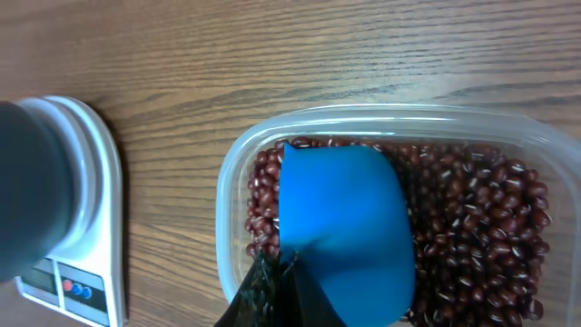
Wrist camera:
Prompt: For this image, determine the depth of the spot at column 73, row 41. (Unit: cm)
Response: 29.4

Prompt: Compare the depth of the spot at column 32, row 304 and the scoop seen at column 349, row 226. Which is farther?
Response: spot at column 32, row 304

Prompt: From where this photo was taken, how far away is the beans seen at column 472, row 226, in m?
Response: 0.135

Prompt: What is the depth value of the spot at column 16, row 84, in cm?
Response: 33.5

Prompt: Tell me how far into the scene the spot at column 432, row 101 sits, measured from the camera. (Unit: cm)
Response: 17.7

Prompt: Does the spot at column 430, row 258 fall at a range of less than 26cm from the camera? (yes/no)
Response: yes

